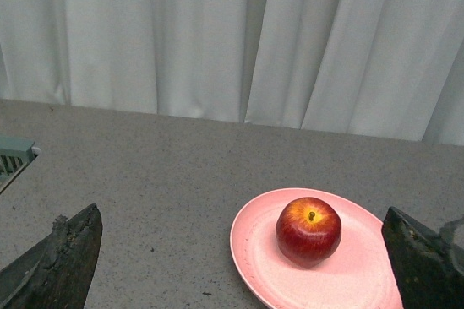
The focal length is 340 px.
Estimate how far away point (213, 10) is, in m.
0.643
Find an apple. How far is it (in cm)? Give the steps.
Position in the image: (308, 225)
Opposite edges: (284, 255), (331, 207)
Apparent span = sqrt((331 - 284)**2 + (255 - 207)**2) = 67 px
Real span ~ 8.3 cm
Distance = focal length * real span / apparent span = 340 * 8.3 / 67 = 42.1 cm
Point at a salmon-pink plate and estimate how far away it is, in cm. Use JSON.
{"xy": [345, 297], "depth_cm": 39.6}
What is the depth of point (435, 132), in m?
0.738
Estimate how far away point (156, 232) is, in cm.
47.1
